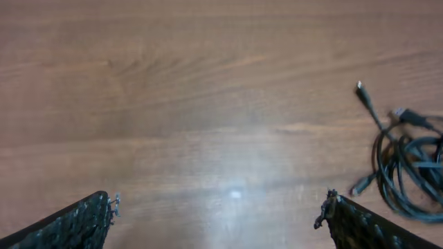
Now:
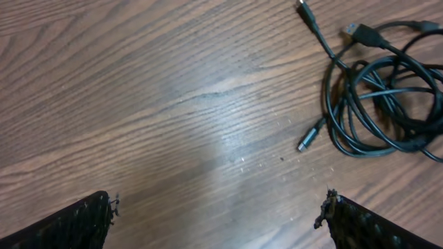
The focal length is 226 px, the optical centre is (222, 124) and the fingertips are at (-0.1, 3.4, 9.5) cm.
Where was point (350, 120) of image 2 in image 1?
[400, 182]
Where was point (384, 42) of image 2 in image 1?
[428, 124]
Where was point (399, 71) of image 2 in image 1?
[442, 150]
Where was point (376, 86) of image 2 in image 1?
[422, 158]
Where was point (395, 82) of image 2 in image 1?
[439, 161]
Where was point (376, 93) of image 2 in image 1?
[423, 165]
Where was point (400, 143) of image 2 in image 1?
out of view
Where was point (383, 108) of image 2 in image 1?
[429, 179]
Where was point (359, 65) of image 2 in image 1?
[406, 139]
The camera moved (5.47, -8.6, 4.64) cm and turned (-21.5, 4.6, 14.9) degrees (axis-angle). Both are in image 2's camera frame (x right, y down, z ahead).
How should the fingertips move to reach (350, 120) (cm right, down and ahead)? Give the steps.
Same point in image 1: (400, 182)
Lens distortion: small
Corrected for the turn = (400, 182) rotated by (21.5, -4.6, -14.9) degrees = (372, 53)
Disparity in y = 53 − 120 = -67 px
Pixels from centre = 53 − 124 = -71 px
Depth = (focal length × move down − pixels from centre × move ahead) ÷ disparity = (226 × (-8.6) − (-71) × 4.64) ÷ (-67) = (-1943.6 − (-329.44)) ÷ (-67) = -1614.16 ÷ (-67) = 24.1 cm
Right of the camera ≈ 13.9 cm
Down from the camera ≈ -0.5 cm
From the fingertips = (right, down, depth) − fingertips = (13.9, -0.5, 24.1) − (-0.1, 3.4, 9.5) = (14.0, -3.9, 14.6) cm
Between the fingers? no
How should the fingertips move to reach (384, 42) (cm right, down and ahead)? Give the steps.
Same point in image 1: (428, 124)
Lens distortion: small
Corrected for the turn = (428, 124) rotated by (21.5, -4.6, -14.9) degrees = (400, -17)
Disparity in y = -17 − 42 = -59 px
Pixels from centre = -17 − 124 = -141 px
Depth = (focal length × move down − pixels from centre × move ahead) ÷ disparity = (226 × (-8.6) − (-141) × 4.64) ÷ (-59) = (-1943.6 − (-654.24)) ÷ (-59) = -1289.36 ÷ (-59) = 21.9 cm
Right of the camera ≈ 16.0 cm
Down from the camera ≈ -8.1 cm
From the fingertips = (right, down, depth) − fingertips = (16.0, -8.1, 21.9) − (-0.1, 3.4, 9.5) = (16.1, -11.5, 12.4) cm
Between the fingers? no
